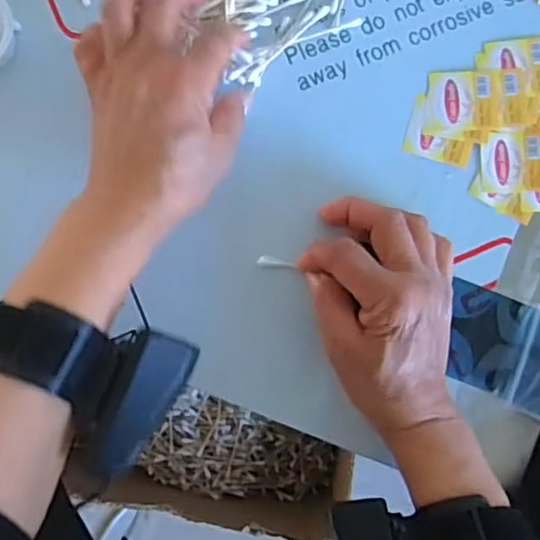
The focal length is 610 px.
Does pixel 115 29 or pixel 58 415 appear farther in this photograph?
pixel 115 29

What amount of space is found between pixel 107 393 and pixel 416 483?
0.17 meters

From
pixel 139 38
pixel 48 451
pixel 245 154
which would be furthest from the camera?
pixel 245 154

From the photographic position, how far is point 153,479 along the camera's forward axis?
29.99 inches

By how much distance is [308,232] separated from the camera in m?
0.38

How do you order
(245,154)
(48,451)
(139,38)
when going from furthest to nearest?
(245,154) > (139,38) > (48,451)

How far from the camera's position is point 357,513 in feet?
1.09

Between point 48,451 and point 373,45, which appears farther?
point 373,45

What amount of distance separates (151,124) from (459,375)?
0.791 ft

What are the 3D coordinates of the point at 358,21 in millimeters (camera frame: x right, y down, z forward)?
(58, -163, 388)

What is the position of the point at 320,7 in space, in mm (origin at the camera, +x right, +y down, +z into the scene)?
(33, -171, 385)

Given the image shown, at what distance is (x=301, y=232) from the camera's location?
38.4cm

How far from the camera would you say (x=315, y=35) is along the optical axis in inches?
15.24

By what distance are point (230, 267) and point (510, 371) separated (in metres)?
0.19

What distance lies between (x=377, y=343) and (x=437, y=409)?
51 mm

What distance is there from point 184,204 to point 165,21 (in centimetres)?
10.0

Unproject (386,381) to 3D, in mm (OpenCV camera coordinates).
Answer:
(62, 59, 331)

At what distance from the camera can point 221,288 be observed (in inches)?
15.11

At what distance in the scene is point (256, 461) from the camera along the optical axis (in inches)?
30.10

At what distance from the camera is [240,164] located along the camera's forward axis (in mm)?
381

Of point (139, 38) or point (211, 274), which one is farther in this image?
point (211, 274)

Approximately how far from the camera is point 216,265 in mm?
383
